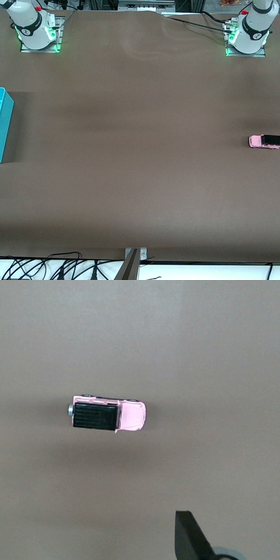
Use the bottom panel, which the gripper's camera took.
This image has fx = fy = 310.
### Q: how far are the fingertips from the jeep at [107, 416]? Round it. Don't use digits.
thirty centimetres

